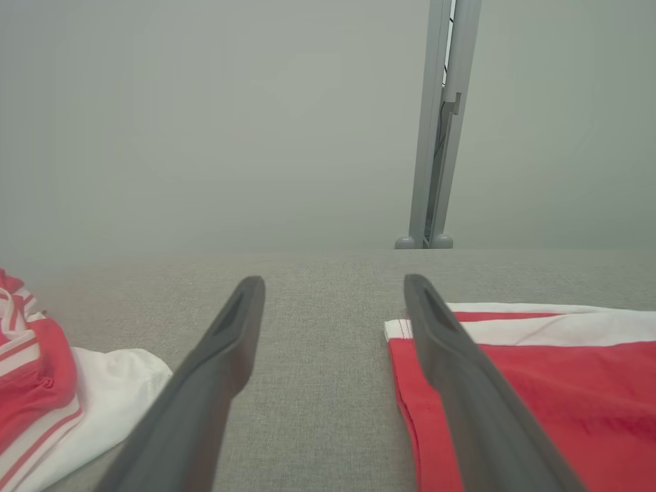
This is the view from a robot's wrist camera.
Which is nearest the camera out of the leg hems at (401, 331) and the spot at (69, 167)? The leg hems at (401, 331), it seems.
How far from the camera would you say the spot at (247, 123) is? The camera is 59.7 centimeters from the spot at (247, 123).
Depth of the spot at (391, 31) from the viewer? Estimated at 52.2 centimeters.
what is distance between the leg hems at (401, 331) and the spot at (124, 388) Roughly 18.6 centimeters in a straight line.
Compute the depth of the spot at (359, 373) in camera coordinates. Its depth is about 23.5 centimeters.
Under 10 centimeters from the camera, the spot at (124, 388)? No
